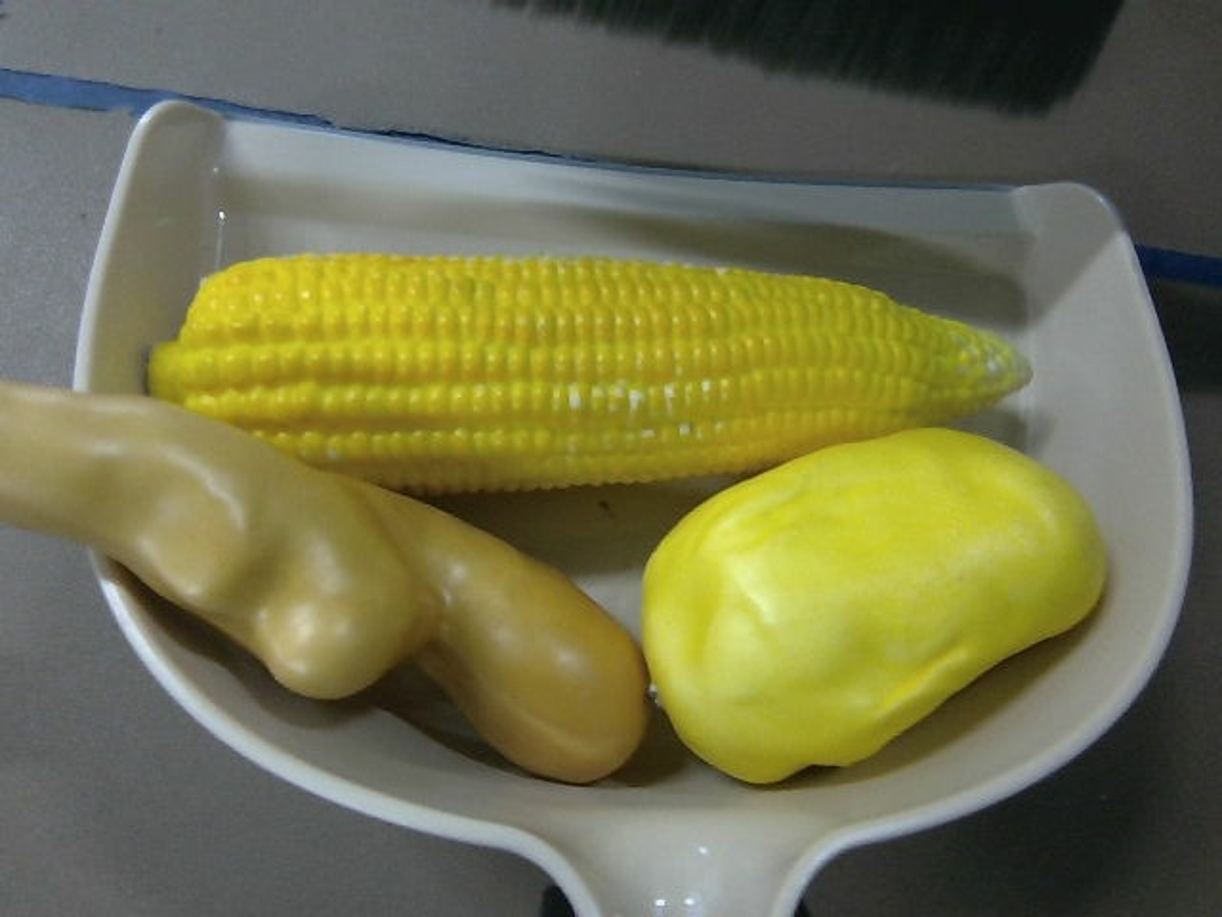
1. Please tell me how long the corn at pixel column 430, row 373 is. Tell me briefly.
Roughly 19.1 centimeters.
2. How much jaw opening does the corn at pixel column 430, row 373 require? Tell me briefly.
4.6 centimeters or so.
